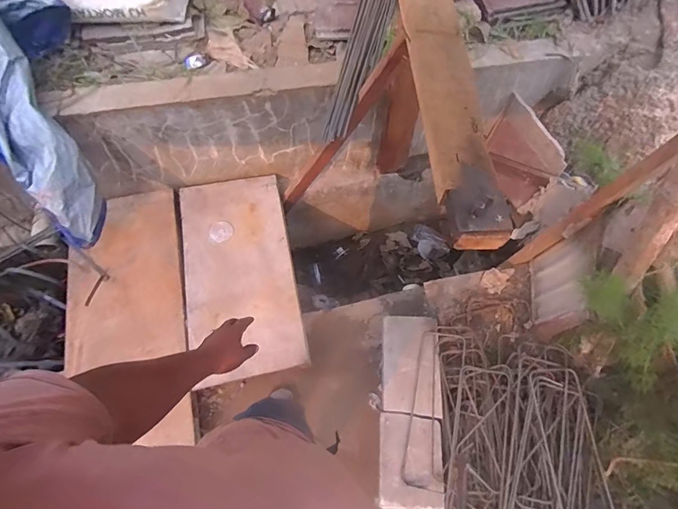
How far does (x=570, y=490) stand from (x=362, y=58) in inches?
60.20

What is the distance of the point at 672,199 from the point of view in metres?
0.77

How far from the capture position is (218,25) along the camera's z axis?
1507 mm

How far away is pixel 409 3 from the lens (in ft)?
3.02

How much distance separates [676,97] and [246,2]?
1.60m

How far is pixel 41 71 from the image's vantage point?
1405 mm

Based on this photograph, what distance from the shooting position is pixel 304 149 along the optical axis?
1.64 metres

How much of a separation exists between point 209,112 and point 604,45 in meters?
1.49

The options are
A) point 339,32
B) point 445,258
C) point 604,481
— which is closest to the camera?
point 604,481

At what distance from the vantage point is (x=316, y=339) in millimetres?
1523

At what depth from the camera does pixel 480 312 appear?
4.957ft

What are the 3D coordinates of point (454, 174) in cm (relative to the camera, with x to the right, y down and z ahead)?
(21.5, -14.8, 70.4)

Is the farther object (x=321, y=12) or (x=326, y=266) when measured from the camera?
(x=326, y=266)

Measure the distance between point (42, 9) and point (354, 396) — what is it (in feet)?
5.44

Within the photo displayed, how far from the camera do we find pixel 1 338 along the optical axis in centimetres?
162.0

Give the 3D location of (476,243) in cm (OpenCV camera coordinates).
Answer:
(24.6, -1.9, 67.7)

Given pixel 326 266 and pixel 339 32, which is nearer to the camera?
pixel 339 32

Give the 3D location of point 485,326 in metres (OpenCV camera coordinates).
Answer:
(0.574, 0.282, 1.483)

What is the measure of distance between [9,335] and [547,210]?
218.1cm

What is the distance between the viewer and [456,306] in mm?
1487

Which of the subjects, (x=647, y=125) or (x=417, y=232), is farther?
(x=417, y=232)

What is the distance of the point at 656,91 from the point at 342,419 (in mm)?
1583

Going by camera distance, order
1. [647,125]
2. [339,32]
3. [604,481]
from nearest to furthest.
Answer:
[604,481] → [647,125] → [339,32]
